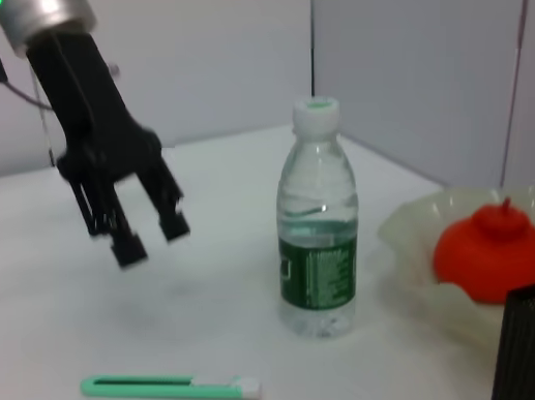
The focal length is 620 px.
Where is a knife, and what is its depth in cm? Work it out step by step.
Position in the image: (169, 389)
Opposite edges: (81, 385), (260, 389)
Span in the image = √((260 − 81)² + (389 − 385)²) = 179 px
Actual span ≈ 12.7 cm
Distance = focal length × actual span ÷ span in the image = 620 × 12.7 ÷ 179 = 44.0 cm
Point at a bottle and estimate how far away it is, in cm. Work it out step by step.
Position in the image: (317, 241)
Opposite edges: (317, 97), (317, 337)
Span in the image = 337 − 97 = 240 px
Actual span ≈ 18.0 cm
Distance = focal length × actual span ÷ span in the image = 620 × 18.0 ÷ 240 = 46.5 cm
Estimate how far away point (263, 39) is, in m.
0.91
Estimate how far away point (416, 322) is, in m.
0.50
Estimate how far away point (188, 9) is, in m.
0.85
